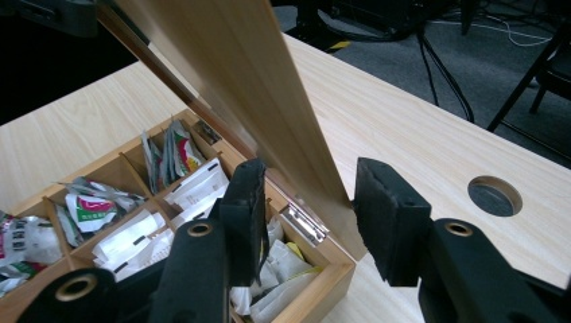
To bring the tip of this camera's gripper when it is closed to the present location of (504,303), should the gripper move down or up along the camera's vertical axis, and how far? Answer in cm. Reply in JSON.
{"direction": "down", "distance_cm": 1.6}

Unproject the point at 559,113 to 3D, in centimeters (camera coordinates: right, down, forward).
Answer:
(112.0, -19.3, 118.6)

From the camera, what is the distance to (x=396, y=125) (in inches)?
14.75

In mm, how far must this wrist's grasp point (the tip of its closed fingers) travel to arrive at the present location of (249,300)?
118

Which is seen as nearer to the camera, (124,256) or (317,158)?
(317,158)

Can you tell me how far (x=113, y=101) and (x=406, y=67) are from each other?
1403 mm

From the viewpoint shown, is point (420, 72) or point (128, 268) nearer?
point (128, 268)

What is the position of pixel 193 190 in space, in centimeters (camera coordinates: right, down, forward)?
(-8.0, 2.6, 25.6)

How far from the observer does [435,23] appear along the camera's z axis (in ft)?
5.640

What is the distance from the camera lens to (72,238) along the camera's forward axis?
0.233 metres

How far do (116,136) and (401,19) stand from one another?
5.174 ft

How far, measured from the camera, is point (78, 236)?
246 mm

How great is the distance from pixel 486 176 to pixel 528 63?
1.543m

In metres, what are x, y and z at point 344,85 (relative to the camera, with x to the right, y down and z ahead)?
(0.087, -0.112, 0.433)

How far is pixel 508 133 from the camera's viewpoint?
1123mm

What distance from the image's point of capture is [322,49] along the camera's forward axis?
1.607 meters

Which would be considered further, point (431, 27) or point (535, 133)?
point (431, 27)

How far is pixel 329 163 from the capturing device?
0.081 meters

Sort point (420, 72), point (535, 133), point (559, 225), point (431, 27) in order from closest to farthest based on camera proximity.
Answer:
point (559, 225) < point (535, 133) < point (420, 72) < point (431, 27)

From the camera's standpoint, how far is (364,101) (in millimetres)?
408

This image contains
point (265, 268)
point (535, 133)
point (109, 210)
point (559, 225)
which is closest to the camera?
point (265, 268)

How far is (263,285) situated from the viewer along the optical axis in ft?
0.654

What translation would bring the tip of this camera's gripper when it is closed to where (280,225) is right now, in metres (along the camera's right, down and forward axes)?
(-0.012, 0.045, 0.123)

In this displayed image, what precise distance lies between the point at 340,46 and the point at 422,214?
170.4cm

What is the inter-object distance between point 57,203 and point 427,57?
1.678 metres

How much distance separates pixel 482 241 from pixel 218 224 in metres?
0.059

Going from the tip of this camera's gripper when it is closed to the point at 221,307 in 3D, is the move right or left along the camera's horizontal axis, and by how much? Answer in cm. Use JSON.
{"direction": "left", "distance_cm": 1.9}
